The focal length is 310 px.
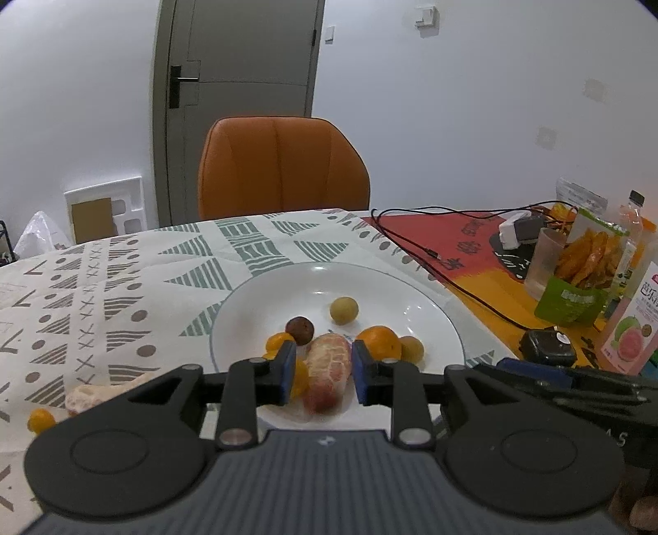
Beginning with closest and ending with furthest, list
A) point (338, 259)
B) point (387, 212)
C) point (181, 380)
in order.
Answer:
point (181, 380)
point (338, 259)
point (387, 212)

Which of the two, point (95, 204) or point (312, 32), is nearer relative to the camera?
point (95, 204)

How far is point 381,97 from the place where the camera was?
3.611ft

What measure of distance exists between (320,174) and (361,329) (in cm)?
61.4

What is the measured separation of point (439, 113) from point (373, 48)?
497 mm

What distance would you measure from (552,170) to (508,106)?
22.1 centimetres

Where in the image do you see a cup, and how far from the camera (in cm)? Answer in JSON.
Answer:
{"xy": [543, 264], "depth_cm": 37.0}

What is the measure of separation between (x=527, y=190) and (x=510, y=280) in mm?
420

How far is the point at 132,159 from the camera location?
4.129 ft

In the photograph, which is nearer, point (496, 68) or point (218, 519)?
point (218, 519)

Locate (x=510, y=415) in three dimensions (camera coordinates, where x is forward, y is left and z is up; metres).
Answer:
(0.060, -0.045, -0.035)

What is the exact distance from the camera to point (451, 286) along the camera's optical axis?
1.303 feet

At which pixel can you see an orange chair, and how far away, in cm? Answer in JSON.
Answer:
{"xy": [284, 169], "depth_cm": 77.1}

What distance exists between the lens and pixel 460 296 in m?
0.380

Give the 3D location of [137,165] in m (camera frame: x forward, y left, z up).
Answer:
(1.290, 0.976, 0.563)

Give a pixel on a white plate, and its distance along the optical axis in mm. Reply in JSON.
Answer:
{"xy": [428, 301], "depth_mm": 288}

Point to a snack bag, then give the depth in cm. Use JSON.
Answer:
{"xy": [584, 272], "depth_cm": 29.7}

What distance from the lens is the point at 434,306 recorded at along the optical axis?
28.1cm

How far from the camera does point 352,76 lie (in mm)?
1220

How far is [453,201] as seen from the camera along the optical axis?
933mm

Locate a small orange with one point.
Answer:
[41, 420]

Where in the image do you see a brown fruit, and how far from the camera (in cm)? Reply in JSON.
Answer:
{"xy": [300, 329], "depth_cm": 25.5}

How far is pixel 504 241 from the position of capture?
1.737 feet
